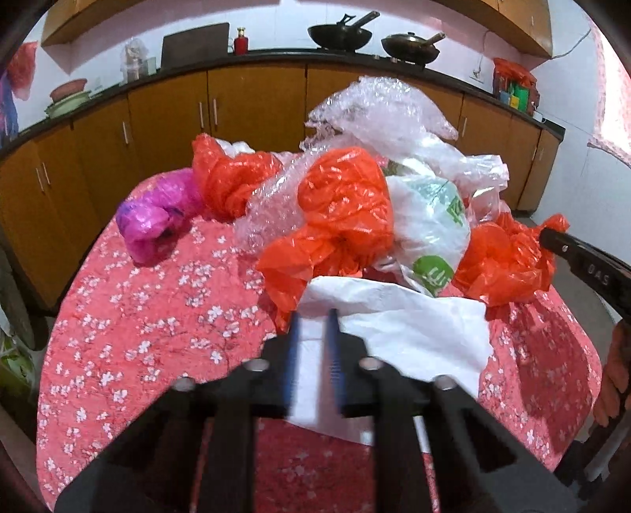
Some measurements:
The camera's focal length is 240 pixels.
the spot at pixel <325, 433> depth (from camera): 10 centimeters
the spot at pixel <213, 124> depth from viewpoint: 81 centimeters
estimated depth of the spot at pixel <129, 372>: 11 centimeters
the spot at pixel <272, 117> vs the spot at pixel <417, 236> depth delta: 69 centimeters
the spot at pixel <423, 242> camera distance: 14 centimeters
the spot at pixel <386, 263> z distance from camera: 17 centimeters
